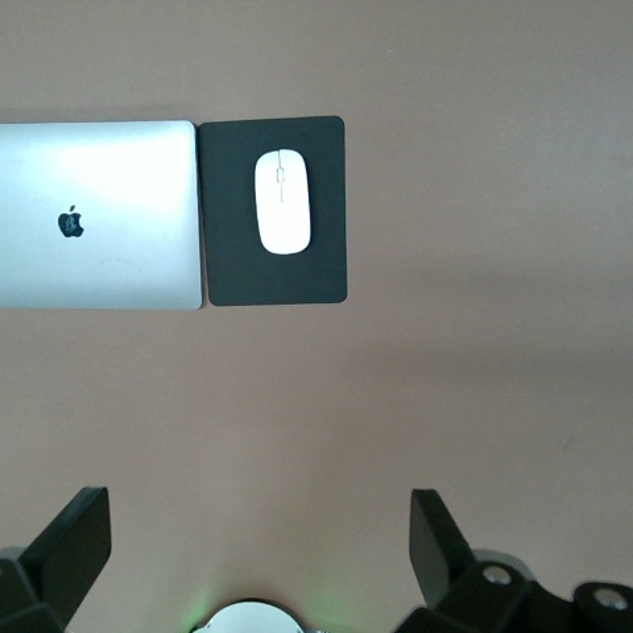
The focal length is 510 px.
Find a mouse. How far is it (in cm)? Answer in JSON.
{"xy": [282, 207], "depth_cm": 57.1}
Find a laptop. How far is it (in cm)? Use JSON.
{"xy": [69, 214], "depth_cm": 58.8}
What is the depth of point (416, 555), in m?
0.142
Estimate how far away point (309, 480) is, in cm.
65.9
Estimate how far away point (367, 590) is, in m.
0.692
